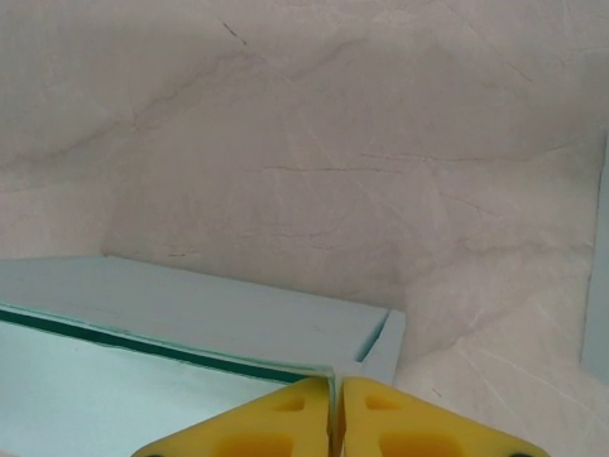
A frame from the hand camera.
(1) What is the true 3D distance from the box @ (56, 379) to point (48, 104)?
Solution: About 18.8 centimetres.
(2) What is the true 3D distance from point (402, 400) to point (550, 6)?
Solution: About 20.7 centimetres.
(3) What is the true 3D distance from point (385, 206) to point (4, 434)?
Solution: About 16.1 centimetres.
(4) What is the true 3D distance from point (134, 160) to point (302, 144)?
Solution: About 8.8 centimetres.
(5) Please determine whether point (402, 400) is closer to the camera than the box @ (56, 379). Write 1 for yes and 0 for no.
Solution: 1
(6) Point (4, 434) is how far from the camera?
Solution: About 14.3 centimetres.
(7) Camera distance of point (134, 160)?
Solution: About 25.6 centimetres.
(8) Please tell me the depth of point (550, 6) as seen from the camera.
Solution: About 21.3 centimetres.
